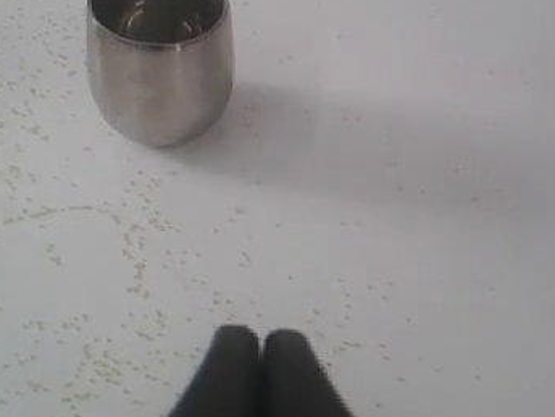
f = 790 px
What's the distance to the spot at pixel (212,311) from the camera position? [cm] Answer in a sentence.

In this image, the depth of the spot at pixel (212,311) is roughly 36.2 centimeters.

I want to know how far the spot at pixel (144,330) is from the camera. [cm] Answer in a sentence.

The estimated depth of the spot at pixel (144,330) from the camera is 35.4 centimeters.

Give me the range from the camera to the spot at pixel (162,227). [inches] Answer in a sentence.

The range from the camera to the spot at pixel (162,227) is 15.3 inches.

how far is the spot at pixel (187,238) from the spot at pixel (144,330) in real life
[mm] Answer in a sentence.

The estimated distance from the spot at pixel (187,238) to the spot at pixel (144,330) is 53 millimeters.

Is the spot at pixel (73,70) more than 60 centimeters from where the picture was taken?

no

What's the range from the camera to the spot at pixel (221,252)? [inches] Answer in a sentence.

The spot at pixel (221,252) has a depth from the camera of 15.0 inches.

